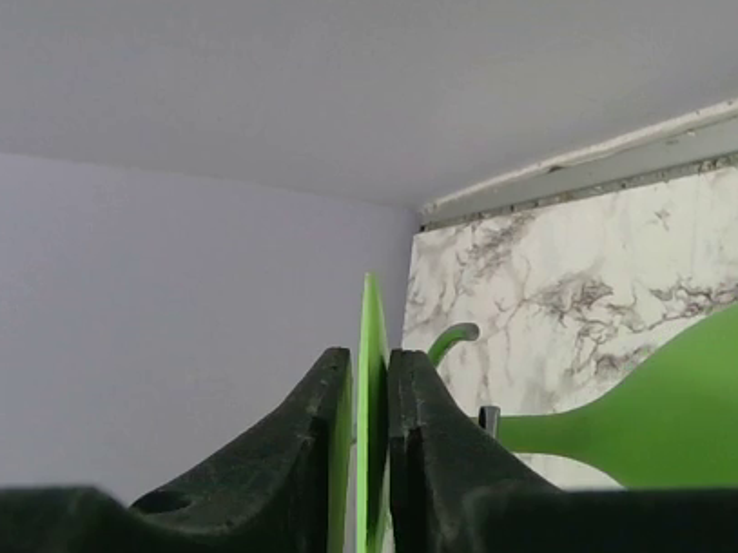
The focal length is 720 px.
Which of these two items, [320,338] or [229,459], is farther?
[320,338]

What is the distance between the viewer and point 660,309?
43.6 centimetres

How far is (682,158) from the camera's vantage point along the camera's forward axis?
17.19 inches

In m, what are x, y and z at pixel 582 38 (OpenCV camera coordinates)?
(0.109, -0.121, 0.356)

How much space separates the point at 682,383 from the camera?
0.523 ft

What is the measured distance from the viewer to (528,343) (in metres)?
0.594

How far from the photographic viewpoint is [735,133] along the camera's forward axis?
39.7 cm

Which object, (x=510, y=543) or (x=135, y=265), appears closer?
(x=510, y=543)

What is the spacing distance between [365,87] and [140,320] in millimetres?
501

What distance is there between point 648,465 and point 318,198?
78.3cm

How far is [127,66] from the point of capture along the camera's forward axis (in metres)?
0.487

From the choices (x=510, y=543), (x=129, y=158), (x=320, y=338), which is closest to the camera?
(x=510, y=543)

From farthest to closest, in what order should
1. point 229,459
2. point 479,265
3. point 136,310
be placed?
point 136,310 > point 479,265 > point 229,459

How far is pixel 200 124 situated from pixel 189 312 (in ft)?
1.050

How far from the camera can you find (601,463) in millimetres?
163

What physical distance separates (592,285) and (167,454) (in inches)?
22.53

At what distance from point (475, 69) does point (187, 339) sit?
1.870 feet

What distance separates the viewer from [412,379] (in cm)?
11.9

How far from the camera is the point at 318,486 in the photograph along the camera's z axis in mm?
78

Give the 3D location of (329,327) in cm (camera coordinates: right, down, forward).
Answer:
(-5.0, 6.5, 91.8)

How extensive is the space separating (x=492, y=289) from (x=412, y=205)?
273mm

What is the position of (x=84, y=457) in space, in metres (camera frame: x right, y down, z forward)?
(-0.329, 0.210, 0.840)
